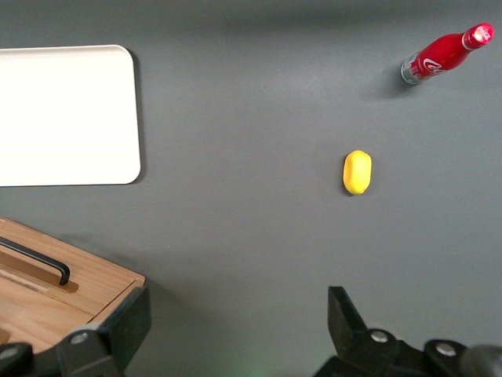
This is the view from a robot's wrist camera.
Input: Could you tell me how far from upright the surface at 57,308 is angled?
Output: 18 deg
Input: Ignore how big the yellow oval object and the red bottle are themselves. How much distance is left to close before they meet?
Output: 14.6 cm
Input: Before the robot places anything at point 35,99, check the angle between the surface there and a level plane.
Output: 0 deg
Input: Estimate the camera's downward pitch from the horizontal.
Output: 83 deg
